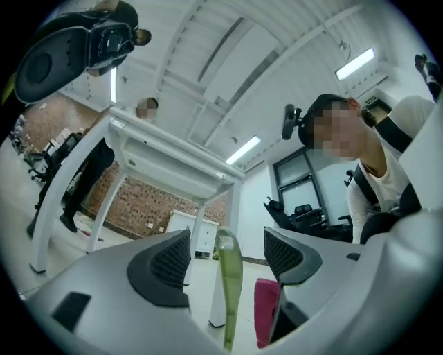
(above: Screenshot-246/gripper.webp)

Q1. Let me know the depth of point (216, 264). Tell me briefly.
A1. 1.5 m from the camera.

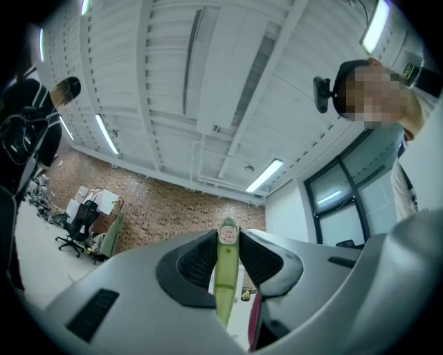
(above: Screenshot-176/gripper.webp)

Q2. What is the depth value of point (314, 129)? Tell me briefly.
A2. Close to 1.4 m.

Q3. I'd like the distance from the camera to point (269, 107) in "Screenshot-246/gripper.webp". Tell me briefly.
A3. Looks like 2.0 m.

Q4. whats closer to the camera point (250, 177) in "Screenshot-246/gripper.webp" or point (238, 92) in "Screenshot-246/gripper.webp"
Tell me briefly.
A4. Point (238, 92) in "Screenshot-246/gripper.webp", by the look of it.

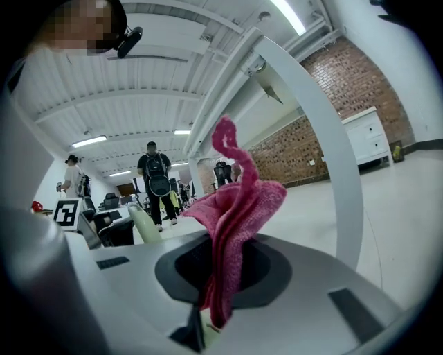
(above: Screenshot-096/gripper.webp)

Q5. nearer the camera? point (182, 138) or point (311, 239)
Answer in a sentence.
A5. I'd say point (311, 239).

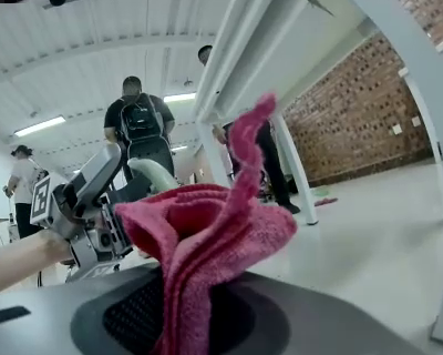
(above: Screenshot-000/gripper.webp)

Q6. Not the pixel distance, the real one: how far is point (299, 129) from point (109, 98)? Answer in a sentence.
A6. It comes to 3.7 m.

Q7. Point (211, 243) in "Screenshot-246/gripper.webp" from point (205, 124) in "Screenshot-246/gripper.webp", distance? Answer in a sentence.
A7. My estimate is 2.8 m.

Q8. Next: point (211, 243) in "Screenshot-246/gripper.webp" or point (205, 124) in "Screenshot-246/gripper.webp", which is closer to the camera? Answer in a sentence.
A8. That's point (211, 243) in "Screenshot-246/gripper.webp".

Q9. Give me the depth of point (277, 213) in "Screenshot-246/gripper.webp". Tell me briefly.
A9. Maybe 1.3 m.

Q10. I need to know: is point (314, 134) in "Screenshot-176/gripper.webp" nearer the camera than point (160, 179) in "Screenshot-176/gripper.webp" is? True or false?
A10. true

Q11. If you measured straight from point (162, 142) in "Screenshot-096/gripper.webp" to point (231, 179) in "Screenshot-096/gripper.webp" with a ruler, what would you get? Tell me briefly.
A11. 3.3 m or so.

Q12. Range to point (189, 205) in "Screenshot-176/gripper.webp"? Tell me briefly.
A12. 2.5 m.

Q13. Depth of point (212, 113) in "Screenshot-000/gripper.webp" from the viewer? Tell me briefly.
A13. Close to 0.8 m.

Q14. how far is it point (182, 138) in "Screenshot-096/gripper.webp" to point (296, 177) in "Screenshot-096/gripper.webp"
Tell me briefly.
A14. About 4.2 m apart.

